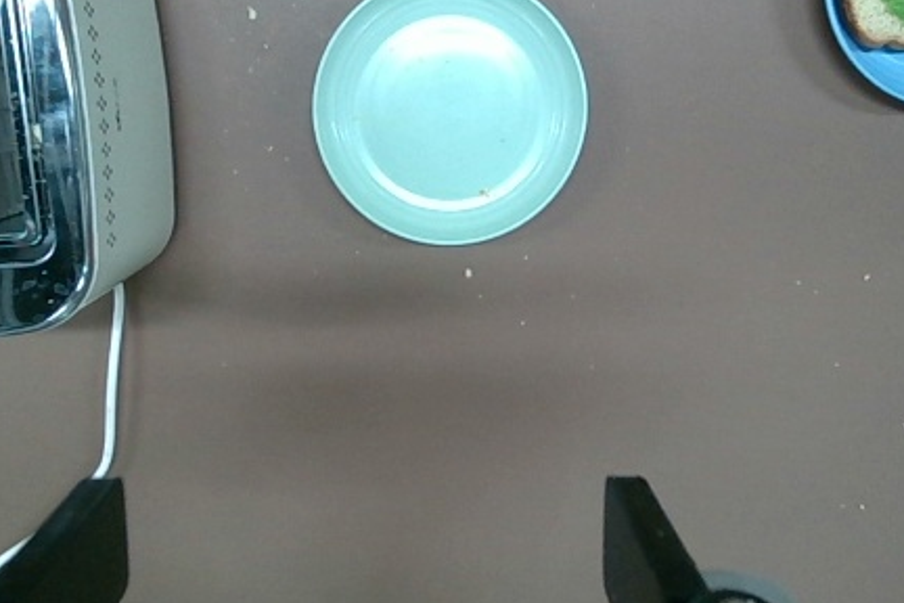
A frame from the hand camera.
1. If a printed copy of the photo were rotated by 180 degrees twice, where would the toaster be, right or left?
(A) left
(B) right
(A)
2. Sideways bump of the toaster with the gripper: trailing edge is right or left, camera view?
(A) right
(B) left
(A)
